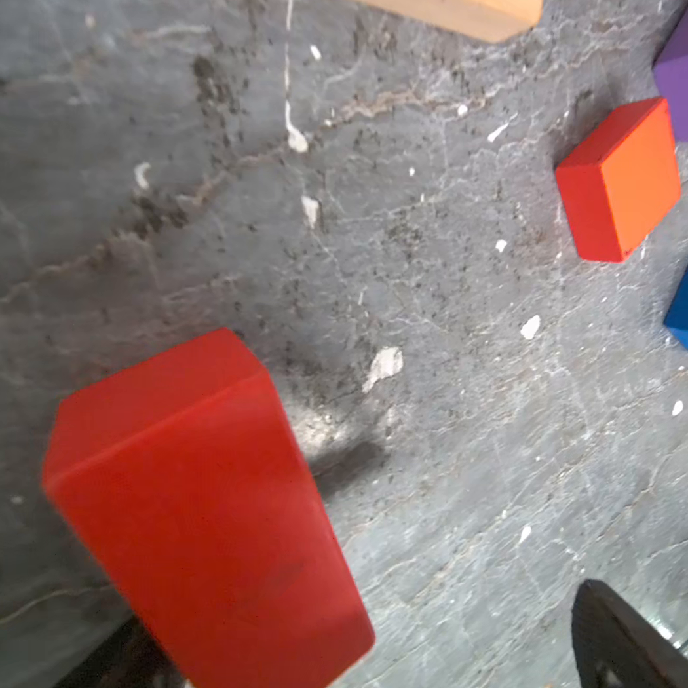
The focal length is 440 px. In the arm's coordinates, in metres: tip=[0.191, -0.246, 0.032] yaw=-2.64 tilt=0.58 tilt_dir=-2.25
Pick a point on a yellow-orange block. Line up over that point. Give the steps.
Yellow-orange block: pixel (491, 16)
Going straight down, the gripper lands at: (331, 551)
Offset right in the picture ≈ 0.032 m
Offset up in the picture ≈ 0.113 m
Picture right, in the arm's axes = (cos(yaw), sin(yaw)) = (cos(-2.64), sin(-2.64)) = (-0.877, -0.481)
Picture up, in the arm's axes = (-sin(yaw), cos(yaw)) = (0.481, -0.877)
Move = offset right * picture right + offset up * picture up = 0.032 * (-0.877, -0.481) + 0.113 * (0.481, -0.877) = (0.026, -0.114) m
Goal = tip + move = (0.191, -0.246) + (0.026, -0.114) = (0.217, -0.360) m
Distance to move = sqrt(0.026^2 + (-0.114)^2) = 0.117 m
Lined up before the move (within 0.02 m)? 0.117 >= 0.02, so no
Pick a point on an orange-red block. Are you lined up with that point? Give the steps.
Orange-red block: pixel (617, 177)
Going straight down, the gripper lands at: (331, 551)
Offset right in the picture ≈ 0.076 m
Offset up in the picture ≈ 0.087 m
Picture right, in the arm's axes = (cos(yaw), sin(yaw)) = (cos(-2.64), sin(-2.64)) = (-0.877, -0.481)
Picture up, in the arm's axes = (-sin(yaw), cos(yaw)) = (0.481, -0.877)
Move = offset right * picture right + offset up * picture up = 0.076 * (-0.877, -0.481) + 0.087 * (0.481, -0.877) = (-0.025, -0.113) m
Goal = tip + move = (0.191, -0.246) + (-0.025, -0.113) = (0.166, -0.359) m
Distance to move = sqrt((-0.025)^2 + (-0.113)^2) = 0.116 m
Lined up (within 0.02 m)? 0.116 >= 0.02, so no
